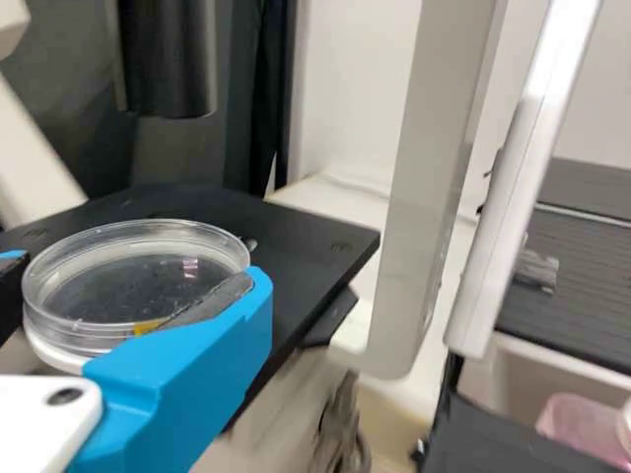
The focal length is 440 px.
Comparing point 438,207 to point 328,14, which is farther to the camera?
point 328,14

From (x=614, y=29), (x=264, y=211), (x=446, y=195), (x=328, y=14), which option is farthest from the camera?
(x=328, y=14)

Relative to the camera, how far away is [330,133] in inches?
38.28

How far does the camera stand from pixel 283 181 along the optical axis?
1059 millimetres

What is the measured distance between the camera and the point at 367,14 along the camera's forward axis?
33.32 inches

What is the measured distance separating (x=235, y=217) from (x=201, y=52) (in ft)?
0.293

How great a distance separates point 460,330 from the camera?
21.9 cm

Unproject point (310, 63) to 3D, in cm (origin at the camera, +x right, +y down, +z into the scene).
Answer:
(-1.0, -36.2, 93.5)

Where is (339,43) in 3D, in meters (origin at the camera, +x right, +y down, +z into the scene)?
(0.050, -0.385, 0.892)

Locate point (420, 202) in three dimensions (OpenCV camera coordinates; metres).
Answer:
(0.040, -0.013, 0.168)

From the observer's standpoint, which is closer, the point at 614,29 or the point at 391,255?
the point at 391,255

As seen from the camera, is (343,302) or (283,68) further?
(283,68)

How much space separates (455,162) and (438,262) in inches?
1.76

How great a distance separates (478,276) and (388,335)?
5.2 cm

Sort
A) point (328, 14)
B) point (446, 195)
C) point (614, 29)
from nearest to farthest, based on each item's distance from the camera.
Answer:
point (446, 195)
point (614, 29)
point (328, 14)

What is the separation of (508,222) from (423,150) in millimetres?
70

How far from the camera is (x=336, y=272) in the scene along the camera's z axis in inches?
8.30

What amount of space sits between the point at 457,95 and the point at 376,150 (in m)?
0.807

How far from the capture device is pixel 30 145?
0.291 metres

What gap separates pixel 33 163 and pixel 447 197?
263mm

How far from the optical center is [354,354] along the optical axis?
0.686ft

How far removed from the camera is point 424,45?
0.145 m

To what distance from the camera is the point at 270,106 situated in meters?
0.993
